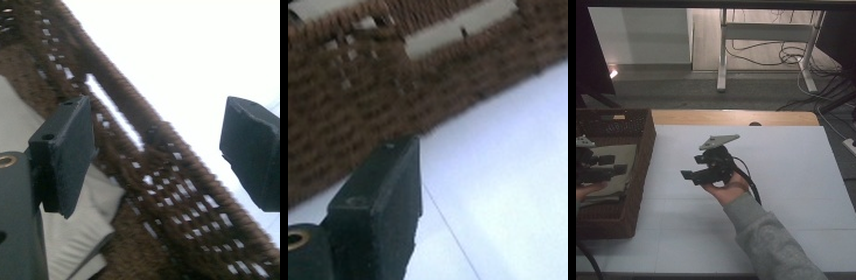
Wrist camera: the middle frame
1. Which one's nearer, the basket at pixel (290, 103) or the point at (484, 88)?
The basket at pixel (290, 103)
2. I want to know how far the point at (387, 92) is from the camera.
25.3 cm
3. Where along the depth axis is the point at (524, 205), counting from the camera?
23.8 cm
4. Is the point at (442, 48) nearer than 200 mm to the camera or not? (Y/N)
N
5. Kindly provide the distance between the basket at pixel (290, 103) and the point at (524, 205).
14.5 cm
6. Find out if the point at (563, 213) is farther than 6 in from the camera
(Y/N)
Y
